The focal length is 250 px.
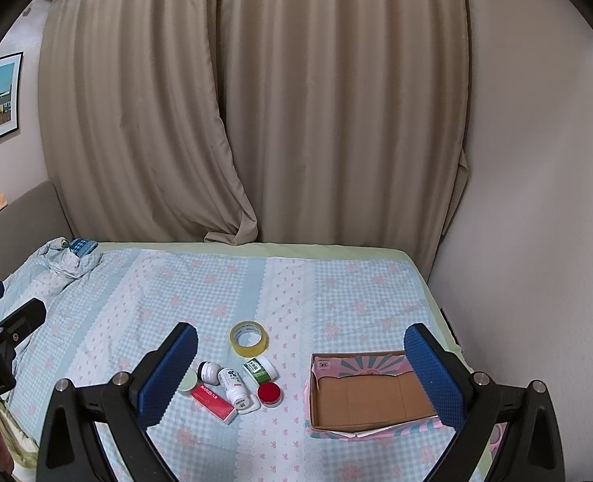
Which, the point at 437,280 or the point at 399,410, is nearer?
the point at 399,410

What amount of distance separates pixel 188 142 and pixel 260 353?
2.577ft

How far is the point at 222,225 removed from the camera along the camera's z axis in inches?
42.72

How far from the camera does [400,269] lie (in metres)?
0.922

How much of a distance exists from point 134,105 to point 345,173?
0.957 m

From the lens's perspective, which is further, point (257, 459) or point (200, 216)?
point (200, 216)

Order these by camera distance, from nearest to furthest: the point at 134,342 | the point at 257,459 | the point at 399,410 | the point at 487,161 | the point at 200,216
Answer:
the point at 257,459 < the point at 399,410 < the point at 134,342 < the point at 487,161 < the point at 200,216

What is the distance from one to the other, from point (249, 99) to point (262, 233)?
60.2cm

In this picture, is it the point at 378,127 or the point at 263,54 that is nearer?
the point at 263,54

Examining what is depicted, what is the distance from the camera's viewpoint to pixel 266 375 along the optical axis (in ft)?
1.746

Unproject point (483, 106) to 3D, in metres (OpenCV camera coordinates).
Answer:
(0.794, -0.596, 0.696)

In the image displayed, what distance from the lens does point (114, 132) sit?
2.508ft

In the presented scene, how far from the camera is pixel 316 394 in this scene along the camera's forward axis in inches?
20.15

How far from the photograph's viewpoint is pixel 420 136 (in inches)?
33.45

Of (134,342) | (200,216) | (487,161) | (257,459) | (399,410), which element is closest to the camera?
(257,459)

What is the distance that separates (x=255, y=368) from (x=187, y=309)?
35.8 cm

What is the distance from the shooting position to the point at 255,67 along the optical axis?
0.709 metres

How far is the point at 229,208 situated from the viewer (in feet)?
3.350

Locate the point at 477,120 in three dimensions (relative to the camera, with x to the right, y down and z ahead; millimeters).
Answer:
(791, -545, 760)

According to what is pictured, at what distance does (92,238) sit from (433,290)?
2006 millimetres

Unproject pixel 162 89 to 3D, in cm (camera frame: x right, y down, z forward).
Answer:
(-50.4, -58.2, 69.2)

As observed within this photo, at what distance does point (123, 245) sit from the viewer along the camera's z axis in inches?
41.78

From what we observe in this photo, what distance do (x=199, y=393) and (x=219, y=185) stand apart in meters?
0.769
